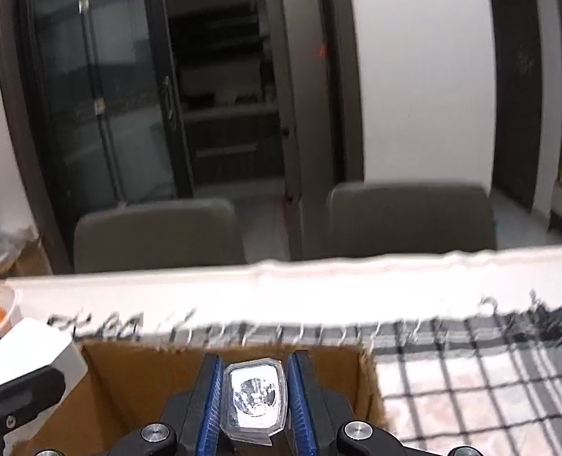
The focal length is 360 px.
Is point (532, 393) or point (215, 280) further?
point (215, 280)

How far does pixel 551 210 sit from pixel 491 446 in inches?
106.96

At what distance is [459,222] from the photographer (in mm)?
679

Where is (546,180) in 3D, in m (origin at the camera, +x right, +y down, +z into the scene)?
(2.081, -0.435, 2.285)

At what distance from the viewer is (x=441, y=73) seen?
1.239 m

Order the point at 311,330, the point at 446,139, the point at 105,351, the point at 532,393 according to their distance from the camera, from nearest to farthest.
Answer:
the point at 105,351
the point at 532,393
the point at 311,330
the point at 446,139

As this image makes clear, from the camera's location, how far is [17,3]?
1145 mm

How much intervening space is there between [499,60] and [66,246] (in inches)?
147.91

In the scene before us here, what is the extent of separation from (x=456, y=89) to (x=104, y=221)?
132.4 cm

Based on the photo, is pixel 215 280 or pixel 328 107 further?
pixel 328 107

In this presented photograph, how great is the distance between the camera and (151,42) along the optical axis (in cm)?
127.9

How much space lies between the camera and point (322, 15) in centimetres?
136.4

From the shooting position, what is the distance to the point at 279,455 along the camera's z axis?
0.303 ft

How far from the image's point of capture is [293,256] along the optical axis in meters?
1.890

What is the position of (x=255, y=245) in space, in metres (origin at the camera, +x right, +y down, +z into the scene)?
(-0.164, 0.116, 2.352)

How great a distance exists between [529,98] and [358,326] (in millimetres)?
2982

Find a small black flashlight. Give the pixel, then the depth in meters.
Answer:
(256, 406), 0.095 meters

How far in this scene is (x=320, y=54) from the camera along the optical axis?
143.8 cm
